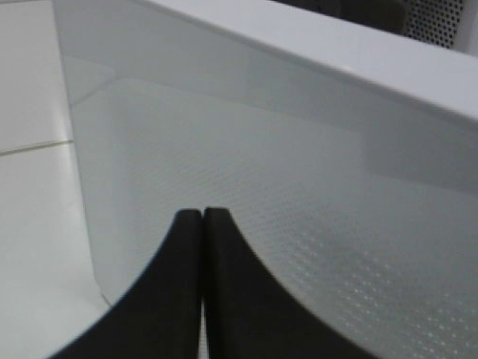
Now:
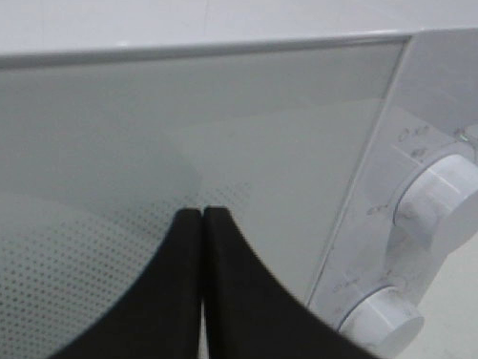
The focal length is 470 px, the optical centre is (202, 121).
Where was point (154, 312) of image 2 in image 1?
on the gripper
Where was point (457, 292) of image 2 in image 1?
out of view
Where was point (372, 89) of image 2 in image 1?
out of view
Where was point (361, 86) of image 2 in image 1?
out of view
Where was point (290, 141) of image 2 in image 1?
out of view
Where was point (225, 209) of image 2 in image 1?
on the gripper
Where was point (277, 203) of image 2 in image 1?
out of view
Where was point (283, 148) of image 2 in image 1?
out of view
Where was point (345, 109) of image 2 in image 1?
out of view
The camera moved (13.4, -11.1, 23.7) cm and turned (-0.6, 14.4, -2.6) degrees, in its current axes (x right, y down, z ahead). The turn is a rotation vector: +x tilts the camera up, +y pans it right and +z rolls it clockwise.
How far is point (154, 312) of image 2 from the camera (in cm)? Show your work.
Match in image 1: it moves with the camera, so can't triangulate
Depth ≈ 7.3 cm
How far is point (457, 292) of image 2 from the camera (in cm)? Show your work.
Match in image 1: out of view, so can't triangulate
Depth ≈ 38.5 cm
